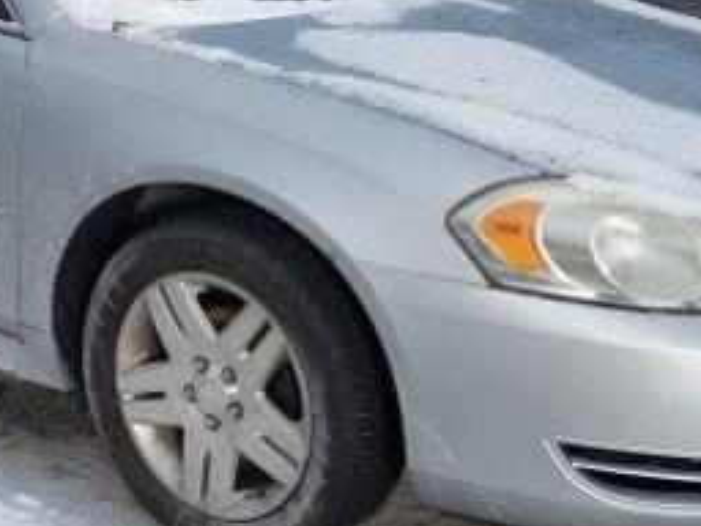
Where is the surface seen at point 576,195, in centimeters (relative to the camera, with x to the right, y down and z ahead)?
(37, -11, 242)

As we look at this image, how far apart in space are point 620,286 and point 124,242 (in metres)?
0.97

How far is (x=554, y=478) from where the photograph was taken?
2.45 metres

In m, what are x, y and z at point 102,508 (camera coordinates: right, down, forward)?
(-0.52, 0.51, 2.96)

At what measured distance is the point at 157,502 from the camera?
2.84 meters

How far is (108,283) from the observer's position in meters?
2.79

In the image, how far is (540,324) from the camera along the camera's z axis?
238 cm

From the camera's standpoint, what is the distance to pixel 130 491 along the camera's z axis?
2.98 m

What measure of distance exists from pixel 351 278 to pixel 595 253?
40 centimetres

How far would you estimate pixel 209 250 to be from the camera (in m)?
2.62

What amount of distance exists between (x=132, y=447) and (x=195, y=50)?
80 centimetres

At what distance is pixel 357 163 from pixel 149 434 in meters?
0.74

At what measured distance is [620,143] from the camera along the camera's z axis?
2573 millimetres

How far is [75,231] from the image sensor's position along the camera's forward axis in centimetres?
283

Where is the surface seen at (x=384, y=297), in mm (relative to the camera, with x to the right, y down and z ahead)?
(56, 58, 2461)

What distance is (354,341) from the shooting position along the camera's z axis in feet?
8.30

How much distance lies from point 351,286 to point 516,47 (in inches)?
31.5

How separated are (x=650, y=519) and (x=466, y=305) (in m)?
0.46
